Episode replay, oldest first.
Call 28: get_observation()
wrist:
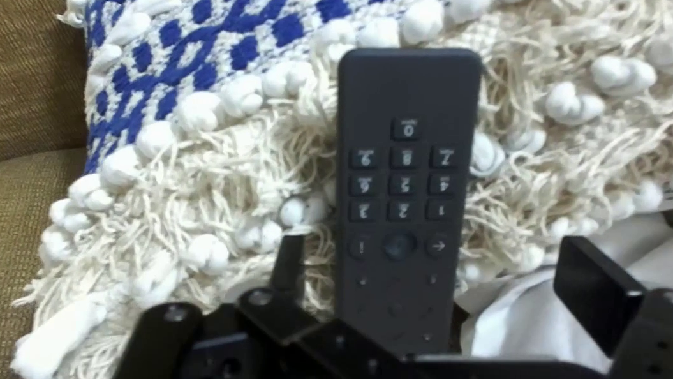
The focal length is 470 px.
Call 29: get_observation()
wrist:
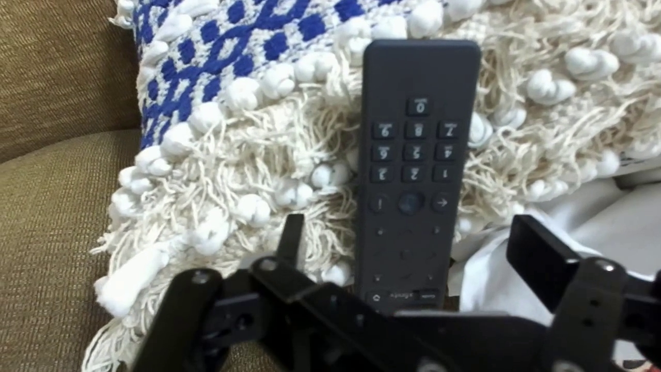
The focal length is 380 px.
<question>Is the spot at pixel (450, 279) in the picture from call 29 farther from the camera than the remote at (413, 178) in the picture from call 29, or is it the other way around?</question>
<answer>spot at pixel (450, 279) in the picture from call 29</answer>
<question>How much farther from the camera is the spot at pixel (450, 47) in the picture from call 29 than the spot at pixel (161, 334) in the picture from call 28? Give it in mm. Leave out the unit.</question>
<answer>41</answer>
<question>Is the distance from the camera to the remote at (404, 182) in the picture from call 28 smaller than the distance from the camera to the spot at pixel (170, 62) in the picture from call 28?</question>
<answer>Yes</answer>
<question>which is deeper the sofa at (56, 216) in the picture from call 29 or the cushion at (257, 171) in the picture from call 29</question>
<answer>sofa</answer>
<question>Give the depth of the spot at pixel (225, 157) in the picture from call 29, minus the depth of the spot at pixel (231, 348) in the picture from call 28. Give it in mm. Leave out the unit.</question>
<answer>70</answer>
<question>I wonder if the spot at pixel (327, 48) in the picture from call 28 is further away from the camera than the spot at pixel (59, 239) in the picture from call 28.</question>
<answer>No</answer>
